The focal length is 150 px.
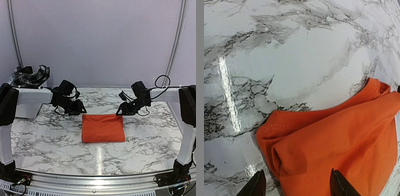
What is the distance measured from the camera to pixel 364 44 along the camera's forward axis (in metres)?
0.248

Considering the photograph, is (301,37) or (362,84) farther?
(362,84)

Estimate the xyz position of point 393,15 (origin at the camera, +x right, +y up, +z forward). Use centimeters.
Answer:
(30.0, 26.6, 37.4)

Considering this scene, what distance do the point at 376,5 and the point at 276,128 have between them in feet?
1.269

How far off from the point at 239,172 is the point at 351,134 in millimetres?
126

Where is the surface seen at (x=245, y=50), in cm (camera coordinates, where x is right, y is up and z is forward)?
(-5.6, 4.7, 13.6)

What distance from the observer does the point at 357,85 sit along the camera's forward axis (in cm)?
22.7

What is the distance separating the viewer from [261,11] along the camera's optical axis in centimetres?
14.7

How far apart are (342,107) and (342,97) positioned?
1.5 cm

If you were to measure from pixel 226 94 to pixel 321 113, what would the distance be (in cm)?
10.8

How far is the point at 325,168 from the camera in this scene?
15.6cm

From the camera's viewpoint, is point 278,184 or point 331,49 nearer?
point 278,184

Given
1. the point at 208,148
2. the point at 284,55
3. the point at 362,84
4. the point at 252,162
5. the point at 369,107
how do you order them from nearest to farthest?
the point at 208,148 < the point at 252,162 < the point at 284,55 < the point at 369,107 < the point at 362,84

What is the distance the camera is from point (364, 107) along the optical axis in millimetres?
177

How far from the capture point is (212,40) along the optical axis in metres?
0.119

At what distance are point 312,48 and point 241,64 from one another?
91 millimetres

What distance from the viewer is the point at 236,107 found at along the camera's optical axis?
0.427 ft

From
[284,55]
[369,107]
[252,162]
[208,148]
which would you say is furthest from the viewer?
[369,107]

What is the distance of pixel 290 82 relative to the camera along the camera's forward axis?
0.163 meters

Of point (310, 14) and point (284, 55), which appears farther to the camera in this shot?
point (310, 14)

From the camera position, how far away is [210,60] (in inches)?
4.64

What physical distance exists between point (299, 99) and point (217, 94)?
3.44 inches

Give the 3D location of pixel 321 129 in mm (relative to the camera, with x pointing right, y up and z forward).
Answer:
(19, -30, 141)
